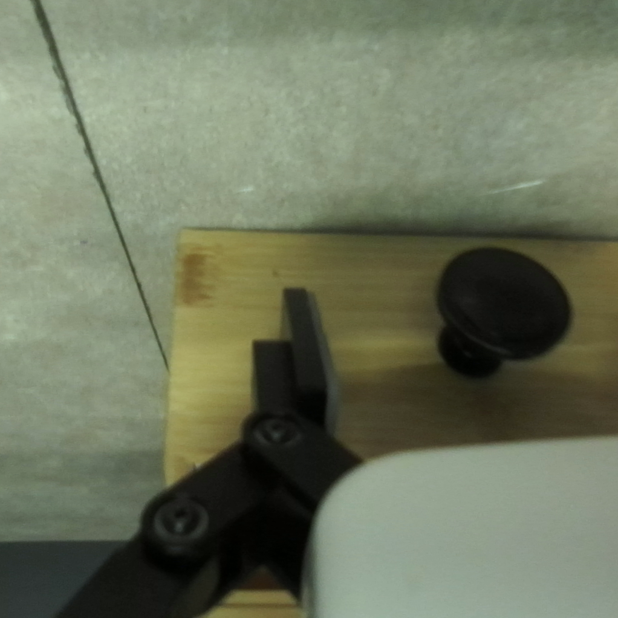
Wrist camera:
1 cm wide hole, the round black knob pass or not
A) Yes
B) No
B
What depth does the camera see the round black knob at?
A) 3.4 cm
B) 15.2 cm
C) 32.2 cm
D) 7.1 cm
B
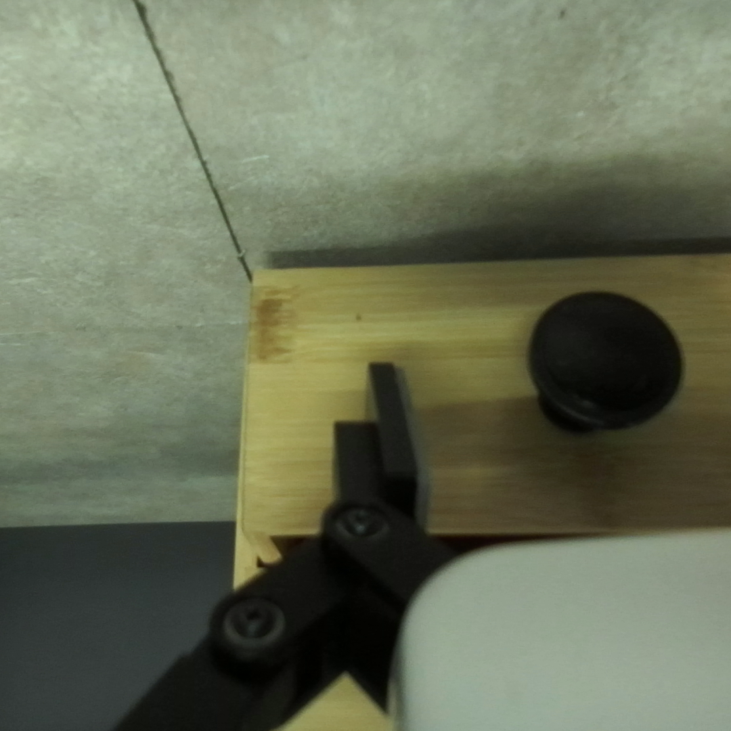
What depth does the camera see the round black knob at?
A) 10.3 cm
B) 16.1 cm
B
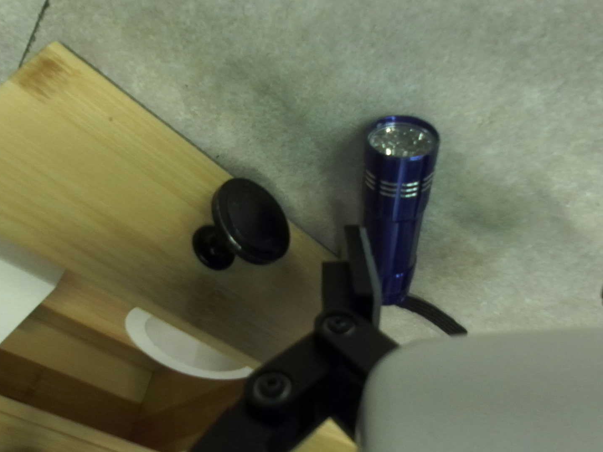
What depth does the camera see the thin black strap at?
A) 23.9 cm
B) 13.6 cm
A
